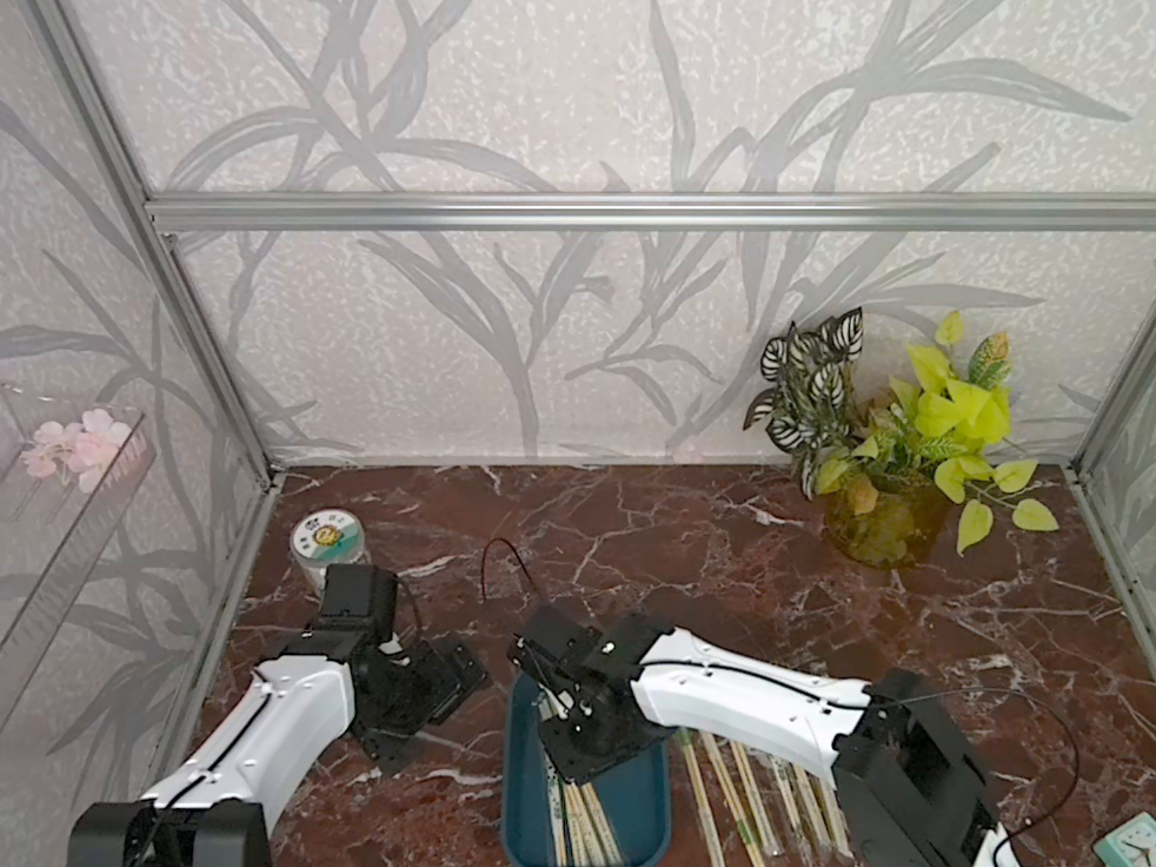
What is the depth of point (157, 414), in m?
1.028
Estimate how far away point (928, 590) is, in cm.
109.6
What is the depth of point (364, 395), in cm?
118.3
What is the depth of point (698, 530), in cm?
115.9
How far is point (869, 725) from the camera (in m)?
0.581
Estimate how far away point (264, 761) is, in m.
0.515
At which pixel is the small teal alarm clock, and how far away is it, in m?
(1138, 851), 0.860 m
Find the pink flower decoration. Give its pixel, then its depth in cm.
(95, 447), 77.2 cm
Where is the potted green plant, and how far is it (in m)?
(882, 465), 0.981 m
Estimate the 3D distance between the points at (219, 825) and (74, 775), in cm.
56.2
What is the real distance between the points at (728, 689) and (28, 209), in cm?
77.9
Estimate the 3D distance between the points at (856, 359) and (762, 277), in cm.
16.4
